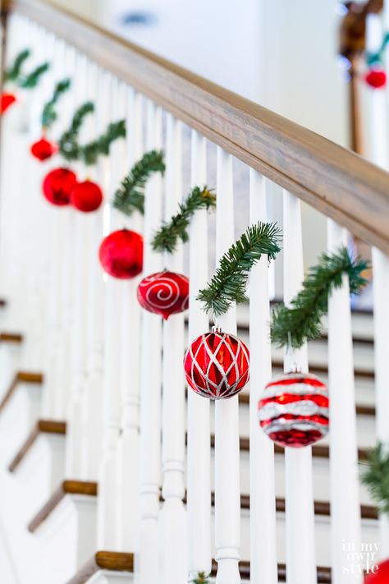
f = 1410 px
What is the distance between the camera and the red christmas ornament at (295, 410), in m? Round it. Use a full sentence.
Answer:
The z-distance from the camera to the red christmas ornament at (295, 410) is 1.36 m.
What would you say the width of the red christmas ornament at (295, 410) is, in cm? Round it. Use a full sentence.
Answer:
A grasp on the red christmas ornament at (295, 410) requires a jaw opening of about 7 cm.
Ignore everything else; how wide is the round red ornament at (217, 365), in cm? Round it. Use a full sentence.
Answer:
For the round red ornament at (217, 365), the width is 7 cm.
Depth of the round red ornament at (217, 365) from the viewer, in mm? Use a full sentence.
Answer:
Relative to the camera, the round red ornament at (217, 365) sits at a depth of 1518 mm.
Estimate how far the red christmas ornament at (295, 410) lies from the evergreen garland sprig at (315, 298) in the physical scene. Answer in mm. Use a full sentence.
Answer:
Going straight from the evergreen garland sprig at (315, 298) to the red christmas ornament at (295, 410) covers 115 mm.
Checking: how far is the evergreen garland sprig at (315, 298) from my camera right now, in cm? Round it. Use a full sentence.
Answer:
From the lens, the evergreen garland sprig at (315, 298) is about 139 cm away.
